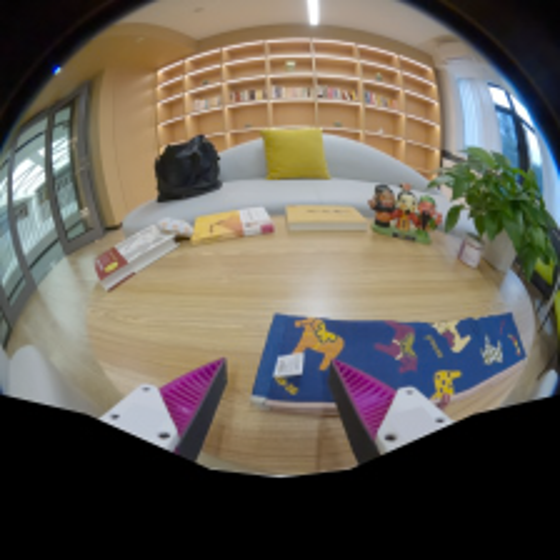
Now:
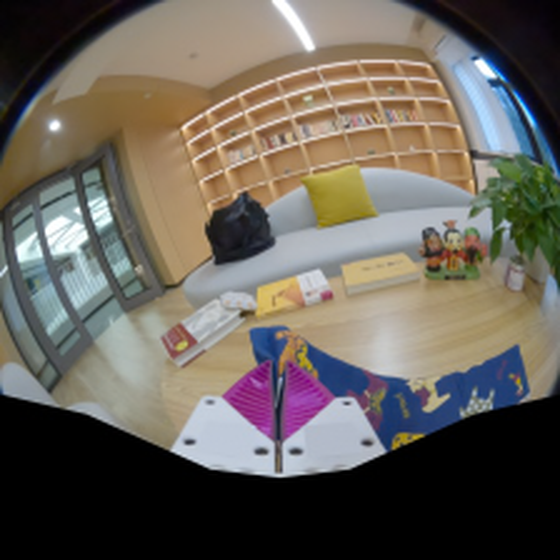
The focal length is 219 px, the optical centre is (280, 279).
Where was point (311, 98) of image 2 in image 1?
[293, 64]
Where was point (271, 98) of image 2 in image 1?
[254, 56]
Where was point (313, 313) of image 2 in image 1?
[251, 243]
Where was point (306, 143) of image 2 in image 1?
[274, 103]
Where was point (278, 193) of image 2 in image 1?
[234, 143]
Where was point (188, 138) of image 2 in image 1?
[160, 82]
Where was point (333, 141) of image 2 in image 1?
[303, 107]
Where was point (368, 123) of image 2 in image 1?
[343, 98]
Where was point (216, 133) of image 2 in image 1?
[188, 80]
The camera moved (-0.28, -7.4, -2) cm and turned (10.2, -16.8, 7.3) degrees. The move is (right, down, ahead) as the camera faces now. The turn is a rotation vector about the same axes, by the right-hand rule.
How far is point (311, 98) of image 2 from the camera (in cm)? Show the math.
Match in image 1: (293, 64)
Lens distortion: too large to triangulate
Depth ≈ 197.7 cm
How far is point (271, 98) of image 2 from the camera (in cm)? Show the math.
Match in image 1: (254, 56)
Lens distortion: too large to triangulate
Depth ≈ 207.1 cm
